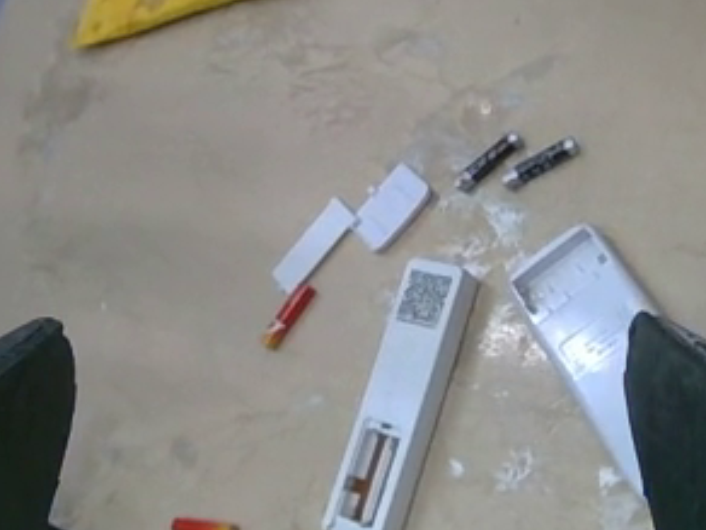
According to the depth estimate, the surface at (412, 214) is 21 in from the camera.
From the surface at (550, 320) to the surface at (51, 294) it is 15 in.
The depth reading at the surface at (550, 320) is 18 in.
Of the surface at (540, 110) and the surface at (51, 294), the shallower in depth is the surface at (540, 110).
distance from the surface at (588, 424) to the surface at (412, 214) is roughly 6 in
